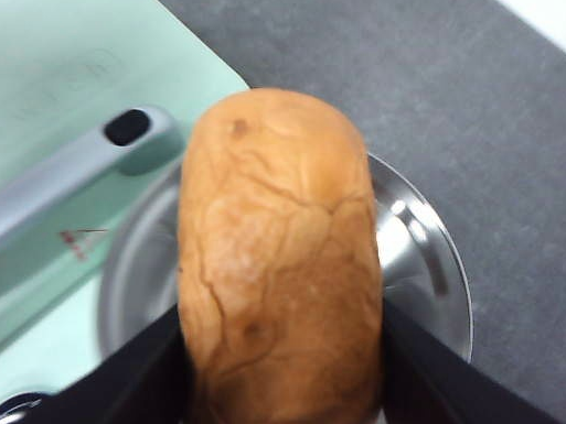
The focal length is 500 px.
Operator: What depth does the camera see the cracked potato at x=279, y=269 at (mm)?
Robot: Close to 101 millimetres.
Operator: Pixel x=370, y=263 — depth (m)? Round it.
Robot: Looks like 0.11 metres.
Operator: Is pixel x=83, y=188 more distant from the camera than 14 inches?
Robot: Nope.
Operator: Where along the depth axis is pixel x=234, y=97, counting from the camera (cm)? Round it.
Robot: Looks like 12 centimetres.
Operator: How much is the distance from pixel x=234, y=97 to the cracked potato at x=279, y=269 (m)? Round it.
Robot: Best guess: 0.05 metres.
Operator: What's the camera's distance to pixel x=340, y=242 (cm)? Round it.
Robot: Depth: 11 centimetres.
